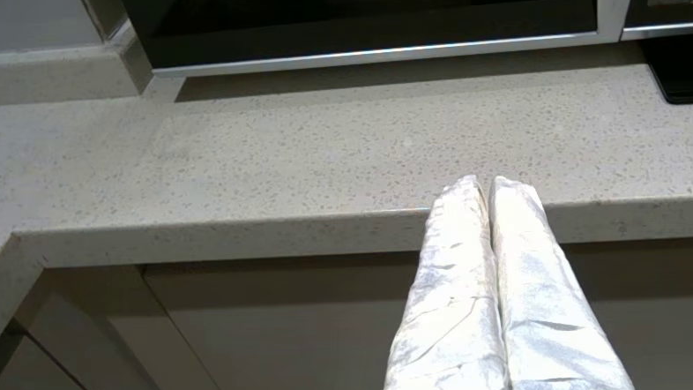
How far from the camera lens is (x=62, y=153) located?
0.504m

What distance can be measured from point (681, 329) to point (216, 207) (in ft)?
1.216

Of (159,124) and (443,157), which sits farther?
(159,124)

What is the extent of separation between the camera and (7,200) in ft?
1.544

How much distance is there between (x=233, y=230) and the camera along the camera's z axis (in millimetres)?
409

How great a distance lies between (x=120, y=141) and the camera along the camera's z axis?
0.502 metres

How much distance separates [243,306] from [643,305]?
12.46 inches

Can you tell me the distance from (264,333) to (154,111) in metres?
0.213

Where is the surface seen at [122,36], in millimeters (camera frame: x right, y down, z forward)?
(-194, -138, 548)

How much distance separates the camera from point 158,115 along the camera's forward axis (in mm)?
522

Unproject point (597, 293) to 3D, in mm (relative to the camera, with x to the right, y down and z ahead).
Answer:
(189, 74, 411)

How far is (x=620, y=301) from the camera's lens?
0.413 meters

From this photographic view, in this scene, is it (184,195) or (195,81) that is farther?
(195,81)

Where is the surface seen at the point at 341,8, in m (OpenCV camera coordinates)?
(-0.002, -0.142, 0.454)

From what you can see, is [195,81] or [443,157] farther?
[195,81]

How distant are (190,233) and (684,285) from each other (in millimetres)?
358

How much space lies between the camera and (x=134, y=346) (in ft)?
1.789

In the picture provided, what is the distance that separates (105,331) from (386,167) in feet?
0.996

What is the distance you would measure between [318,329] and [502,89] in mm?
250

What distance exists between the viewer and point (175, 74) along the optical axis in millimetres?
508

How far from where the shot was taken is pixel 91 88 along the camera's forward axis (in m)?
0.559
